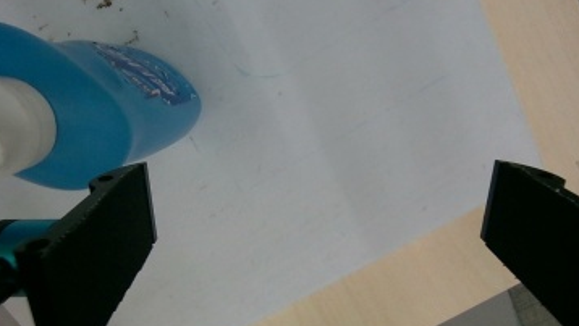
1. Estimate how far from the lens the spot at (427,167) is.
(1) 10.4 centimetres
(2) 18.3 centimetres
(3) 32.2 centimetres
3
2. depth of the spot at (553,139)
(1) 16.6 centimetres
(2) 8.0 centimetres
(3) 34.2 centimetres
(4) 70.6 centimetres
3
3. Please give distance of the spot at (228,39) from the spot at (498,226).
(1) 24.5 centimetres
(2) 7.8 centimetres
(3) 43.4 centimetres
(4) 13.8 centimetres
1
4. Let me check the distance from the spot at (71,31) to the blue bottle at pixel (101,105).
(1) 8.7 centimetres
(2) 42.1 centimetres
(3) 19.2 centimetres
3
5. Checking: how far is the blue bottle at pixel (101,105) from my camera right now?
(1) 13.3 centimetres
(2) 5.2 centimetres
(3) 8.3 centimetres
1
6. Depth estimate for the spot at (228,39), please.
(1) 16.4 centimetres
(2) 28.3 centimetres
2
7. Need to know the nearer one: the spot at (574,141) or the spot at (498,226).
(1) the spot at (574,141)
(2) the spot at (498,226)
2
8. How far does the spot at (503,92) lie from the point of view of this shot?
(1) 59.5 centimetres
(2) 16.3 centimetres
(3) 31.2 centimetres
3
